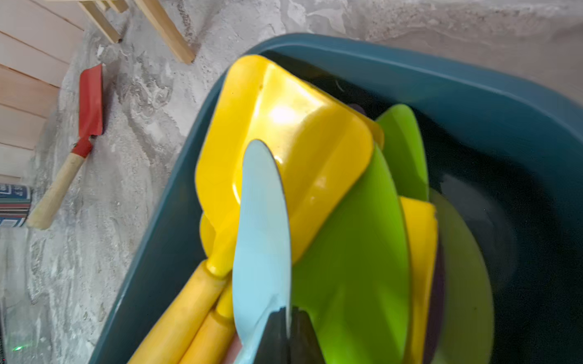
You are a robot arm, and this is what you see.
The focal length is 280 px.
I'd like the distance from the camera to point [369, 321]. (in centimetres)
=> 9.6
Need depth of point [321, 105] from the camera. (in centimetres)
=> 10.8
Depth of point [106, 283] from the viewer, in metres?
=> 0.287
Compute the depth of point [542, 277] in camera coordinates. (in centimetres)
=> 10.7
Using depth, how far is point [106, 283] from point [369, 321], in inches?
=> 11.5
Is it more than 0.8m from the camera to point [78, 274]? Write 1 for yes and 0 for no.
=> 0
